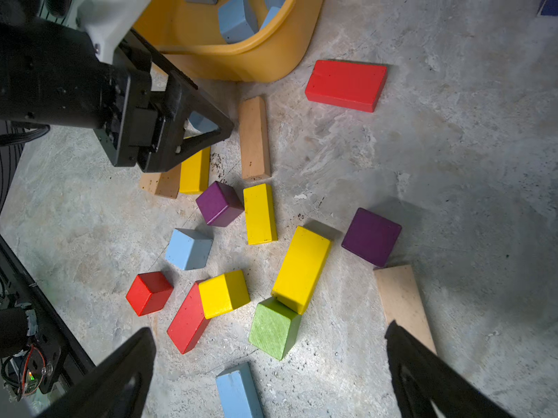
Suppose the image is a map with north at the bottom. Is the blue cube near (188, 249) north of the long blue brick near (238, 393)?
No.
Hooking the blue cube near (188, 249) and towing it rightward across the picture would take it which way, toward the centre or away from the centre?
Toward the centre.
